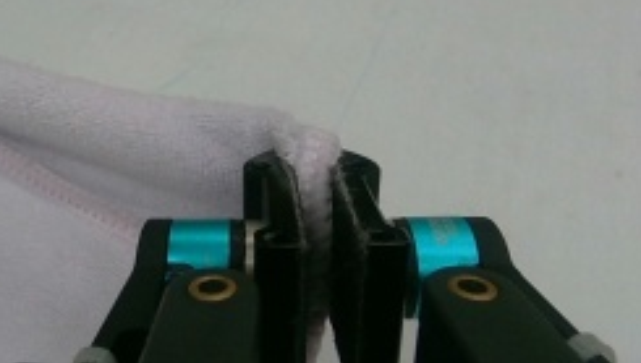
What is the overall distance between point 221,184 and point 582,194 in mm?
119

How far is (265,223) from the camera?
8.7 centimetres

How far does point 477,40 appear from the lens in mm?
246

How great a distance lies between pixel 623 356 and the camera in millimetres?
164

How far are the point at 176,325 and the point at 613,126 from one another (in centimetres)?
19.7

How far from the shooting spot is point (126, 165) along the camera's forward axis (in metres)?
0.160

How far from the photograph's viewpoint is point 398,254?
79 millimetres

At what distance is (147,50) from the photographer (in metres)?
0.248

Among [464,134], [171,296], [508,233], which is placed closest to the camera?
[171,296]

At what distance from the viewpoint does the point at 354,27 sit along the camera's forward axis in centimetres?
25.4

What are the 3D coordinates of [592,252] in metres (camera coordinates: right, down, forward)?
(0.081, 0.021, 0.184)

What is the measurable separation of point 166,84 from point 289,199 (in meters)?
0.161

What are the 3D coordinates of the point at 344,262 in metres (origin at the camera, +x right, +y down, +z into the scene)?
(0.003, 0.012, 0.087)

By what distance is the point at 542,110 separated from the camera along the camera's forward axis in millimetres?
221

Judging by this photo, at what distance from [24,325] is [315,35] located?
16.7cm

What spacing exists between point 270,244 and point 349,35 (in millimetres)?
187

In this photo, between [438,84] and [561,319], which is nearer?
[561,319]

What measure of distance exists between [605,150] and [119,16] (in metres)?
0.214

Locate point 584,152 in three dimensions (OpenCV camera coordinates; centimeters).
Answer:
(9.0, -1.0, 20.8)

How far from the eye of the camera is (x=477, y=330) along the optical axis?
0.065 m

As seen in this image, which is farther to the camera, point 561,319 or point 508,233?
point 508,233

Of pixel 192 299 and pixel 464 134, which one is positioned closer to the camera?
pixel 192 299

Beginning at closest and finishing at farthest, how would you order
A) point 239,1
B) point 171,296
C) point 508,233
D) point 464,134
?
1. point 171,296
2. point 508,233
3. point 464,134
4. point 239,1
